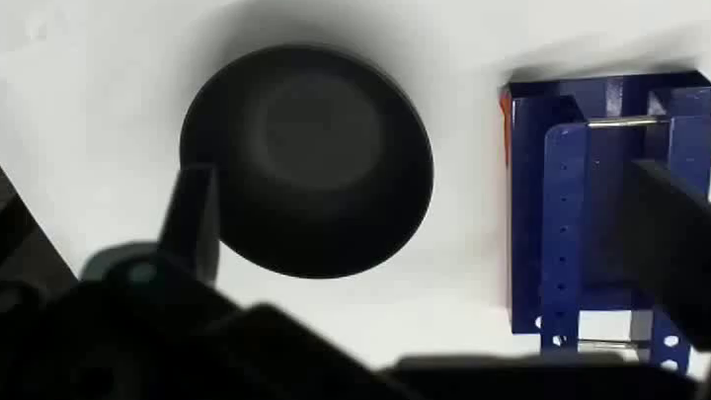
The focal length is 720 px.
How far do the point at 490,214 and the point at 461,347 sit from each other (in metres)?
0.127

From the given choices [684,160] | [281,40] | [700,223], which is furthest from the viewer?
[281,40]

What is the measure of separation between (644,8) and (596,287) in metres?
0.207

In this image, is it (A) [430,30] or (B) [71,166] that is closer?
(A) [430,30]

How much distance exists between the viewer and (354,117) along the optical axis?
1.784 ft

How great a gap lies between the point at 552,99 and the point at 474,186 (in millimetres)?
101

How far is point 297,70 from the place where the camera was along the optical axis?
0.528 metres

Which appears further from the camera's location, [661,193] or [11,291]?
[661,193]

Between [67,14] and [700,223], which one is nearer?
[700,223]

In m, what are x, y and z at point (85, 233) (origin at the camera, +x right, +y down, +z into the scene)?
(-0.243, 0.030, 0.640)

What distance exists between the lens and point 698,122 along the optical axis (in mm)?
453

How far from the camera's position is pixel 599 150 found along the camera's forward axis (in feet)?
1.693

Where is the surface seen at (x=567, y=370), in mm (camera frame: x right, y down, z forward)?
(27, 22, 96)

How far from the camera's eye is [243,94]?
52.3cm

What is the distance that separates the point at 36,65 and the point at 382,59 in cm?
28.4

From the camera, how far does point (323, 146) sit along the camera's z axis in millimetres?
558

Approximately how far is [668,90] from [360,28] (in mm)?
209

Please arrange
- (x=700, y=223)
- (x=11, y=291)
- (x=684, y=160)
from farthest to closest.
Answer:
(x=684, y=160) > (x=700, y=223) > (x=11, y=291)

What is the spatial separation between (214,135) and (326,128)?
8.5 centimetres

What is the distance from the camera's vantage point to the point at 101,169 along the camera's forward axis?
609 millimetres

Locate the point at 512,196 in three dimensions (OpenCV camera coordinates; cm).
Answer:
(10.9, -0.3, 51.8)

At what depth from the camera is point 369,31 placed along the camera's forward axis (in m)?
0.528

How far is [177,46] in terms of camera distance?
55.3 cm
